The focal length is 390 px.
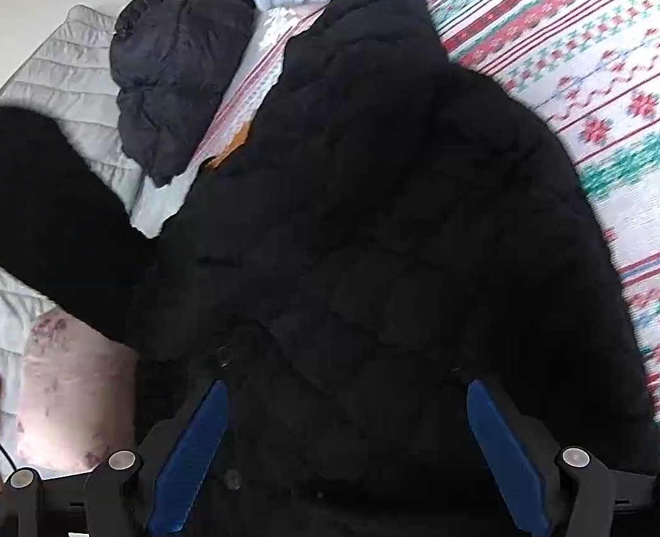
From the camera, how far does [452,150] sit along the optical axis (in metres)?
0.188

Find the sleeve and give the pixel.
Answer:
[34, 214]

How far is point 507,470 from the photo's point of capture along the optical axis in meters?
0.078

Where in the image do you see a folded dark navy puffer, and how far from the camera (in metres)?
[179, 76], 0.576 metres

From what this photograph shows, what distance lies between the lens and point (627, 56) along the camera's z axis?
13.9 centimetres

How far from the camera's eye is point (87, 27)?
3.185ft

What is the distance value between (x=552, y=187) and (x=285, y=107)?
0.605 feet

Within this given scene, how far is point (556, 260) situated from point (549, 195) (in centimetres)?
3.1

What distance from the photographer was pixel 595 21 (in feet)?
0.510

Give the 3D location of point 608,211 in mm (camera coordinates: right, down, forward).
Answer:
(131, -27, 146)

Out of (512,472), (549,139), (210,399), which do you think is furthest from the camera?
(549,139)

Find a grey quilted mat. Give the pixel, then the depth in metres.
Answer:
[53, 82], 0.850 metres

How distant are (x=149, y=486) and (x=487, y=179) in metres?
0.179

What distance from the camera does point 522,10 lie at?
203mm

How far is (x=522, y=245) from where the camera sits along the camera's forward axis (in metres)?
0.149

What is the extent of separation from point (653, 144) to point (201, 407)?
0.703 feet

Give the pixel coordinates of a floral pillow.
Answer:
(72, 390)

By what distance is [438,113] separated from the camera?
0.195m

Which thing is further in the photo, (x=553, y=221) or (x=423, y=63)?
(x=423, y=63)

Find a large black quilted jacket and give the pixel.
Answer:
(386, 214)

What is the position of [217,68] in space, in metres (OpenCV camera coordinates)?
(-0.204, -0.355, 0.600)
